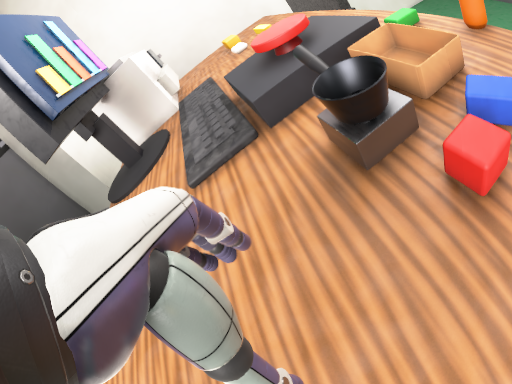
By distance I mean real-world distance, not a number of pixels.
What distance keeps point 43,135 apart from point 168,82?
709 millimetres

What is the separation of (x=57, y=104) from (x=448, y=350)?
30.25 inches

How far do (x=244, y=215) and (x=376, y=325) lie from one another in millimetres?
251

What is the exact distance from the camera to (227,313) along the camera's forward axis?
0.277 feet

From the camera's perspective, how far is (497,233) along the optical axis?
175mm

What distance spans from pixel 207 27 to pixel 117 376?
223.3 centimetres

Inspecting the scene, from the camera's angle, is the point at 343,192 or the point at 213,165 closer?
the point at 343,192

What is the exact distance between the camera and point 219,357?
8.0 cm

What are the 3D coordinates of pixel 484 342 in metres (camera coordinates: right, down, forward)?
(0.187, 0.123, 0.133)

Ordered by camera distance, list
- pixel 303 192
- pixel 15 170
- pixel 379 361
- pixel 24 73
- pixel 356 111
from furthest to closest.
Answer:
pixel 15 170 > pixel 24 73 > pixel 303 192 > pixel 356 111 > pixel 379 361

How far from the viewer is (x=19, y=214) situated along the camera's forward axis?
103.2cm

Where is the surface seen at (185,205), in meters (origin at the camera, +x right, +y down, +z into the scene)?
(-0.032, 0.006, 0.116)

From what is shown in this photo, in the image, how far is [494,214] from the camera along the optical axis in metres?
0.18

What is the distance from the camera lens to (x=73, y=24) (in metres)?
1.45

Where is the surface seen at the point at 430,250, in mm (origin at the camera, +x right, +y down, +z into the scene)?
(169, 56, 213)

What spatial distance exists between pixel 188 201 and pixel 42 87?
23.99 inches

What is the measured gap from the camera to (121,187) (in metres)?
0.83

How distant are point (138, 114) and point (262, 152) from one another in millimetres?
765

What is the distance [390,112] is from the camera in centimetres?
28.2

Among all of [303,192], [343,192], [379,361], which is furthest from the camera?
[303,192]

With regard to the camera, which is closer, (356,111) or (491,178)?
(491,178)

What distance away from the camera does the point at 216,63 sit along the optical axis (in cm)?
122.9
